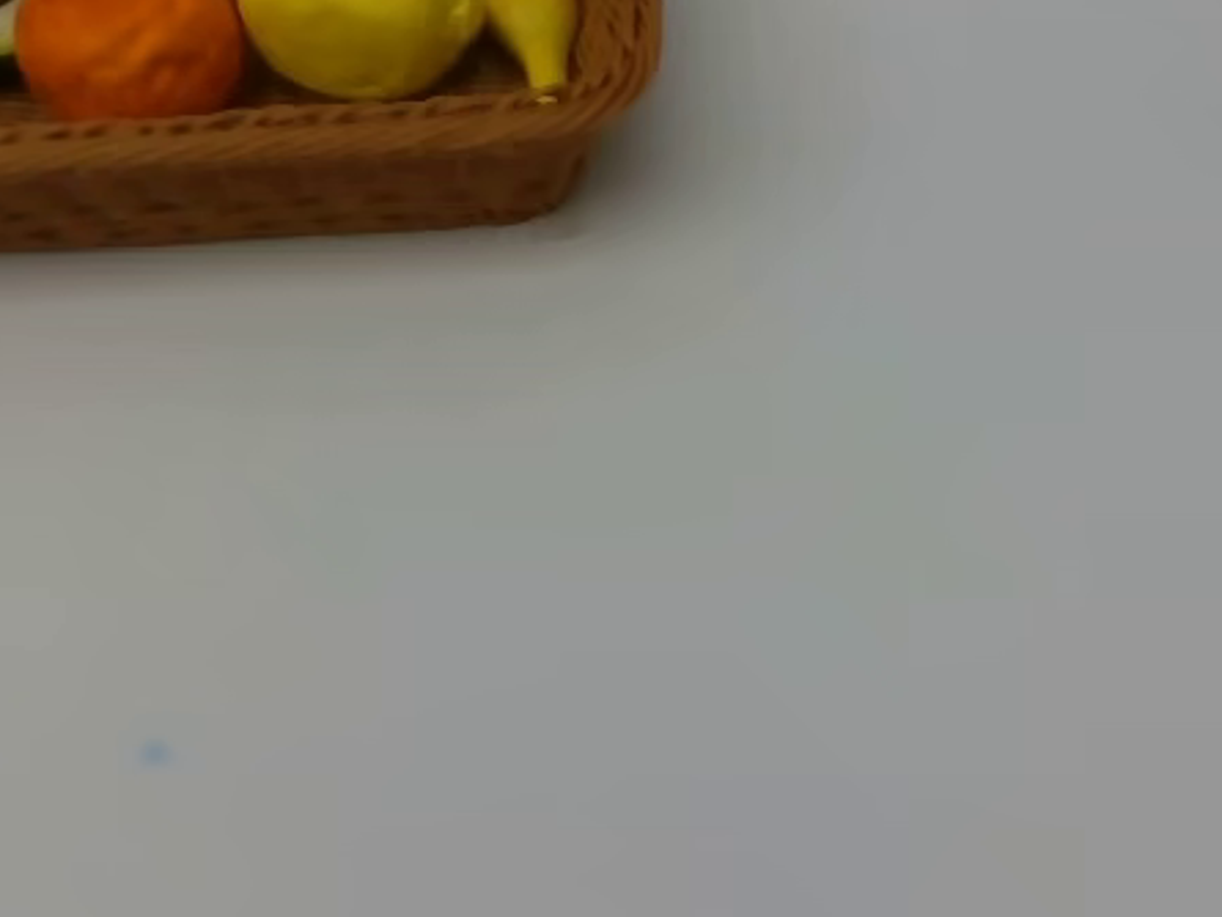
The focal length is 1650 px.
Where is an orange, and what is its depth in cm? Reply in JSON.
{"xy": [127, 34], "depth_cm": 53.8}
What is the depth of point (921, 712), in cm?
41.8
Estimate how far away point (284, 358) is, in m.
0.52
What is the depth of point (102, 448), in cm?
50.4
